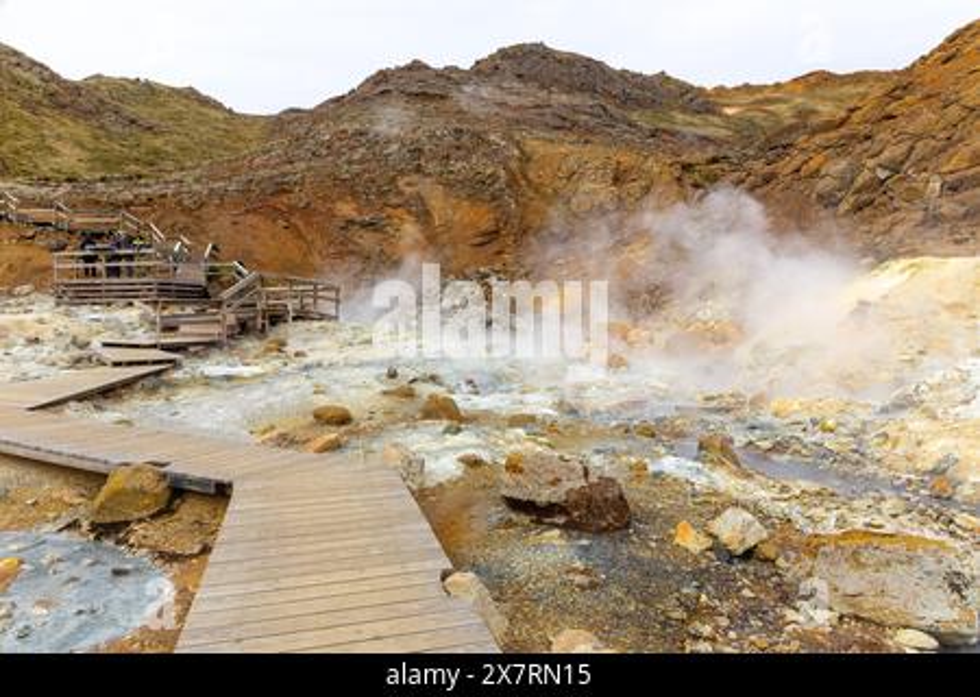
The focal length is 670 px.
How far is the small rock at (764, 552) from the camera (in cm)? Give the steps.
Endpoints: (752, 551), (780, 551)
Physical size: about 24.0 cm
Apparent size = 780 - 752 = 28 px
Distance = focal length * physical size / apparent size = 670 * 24.0 / 28 = 574.3 cm
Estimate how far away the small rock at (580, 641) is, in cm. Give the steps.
Endpoints: (550, 649), (610, 649)
Physical size: about 37.7 cm
Apparent size = 610 - 550 = 60 px
Distance = focal length * physical size / apparent size = 670 * 37.7 / 60 = 421.0 cm
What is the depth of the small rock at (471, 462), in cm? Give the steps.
Endpoints: (457, 461), (489, 463)
Physical size: about 36.3 cm
Apparent size = sqrt((489 - 457)^2 + (463 - 461)^2) = 32 px
Distance = focal length * physical size / apparent size = 670 * 36.3 / 32 = 760.0 cm
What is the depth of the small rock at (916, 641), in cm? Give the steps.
Endpoints: (893, 641), (937, 641)
Physical size: about 29.0 cm
Apparent size = 937 - 893 = 44 px
Distance = focal length * physical size / apparent size = 670 * 29.0 / 44 = 441.6 cm
